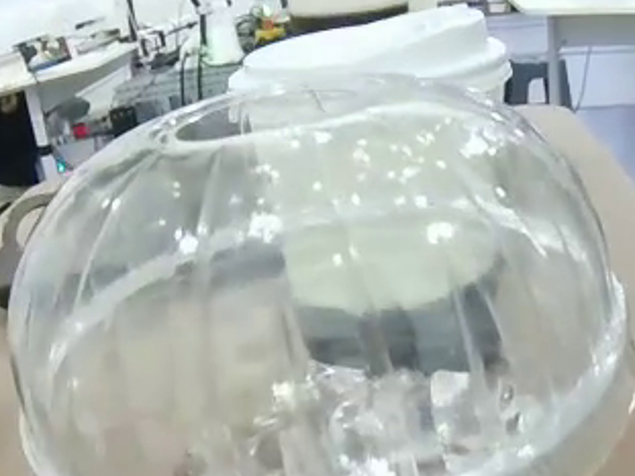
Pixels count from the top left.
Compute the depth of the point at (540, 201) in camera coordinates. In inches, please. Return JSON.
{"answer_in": 3.7}

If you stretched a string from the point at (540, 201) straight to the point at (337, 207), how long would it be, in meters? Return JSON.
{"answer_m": 0.027}

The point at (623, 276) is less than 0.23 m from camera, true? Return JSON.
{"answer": false}

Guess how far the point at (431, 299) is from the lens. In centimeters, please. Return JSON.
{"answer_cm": 8.5}

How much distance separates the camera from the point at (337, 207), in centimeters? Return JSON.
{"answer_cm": 9.0}

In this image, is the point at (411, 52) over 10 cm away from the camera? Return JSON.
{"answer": true}

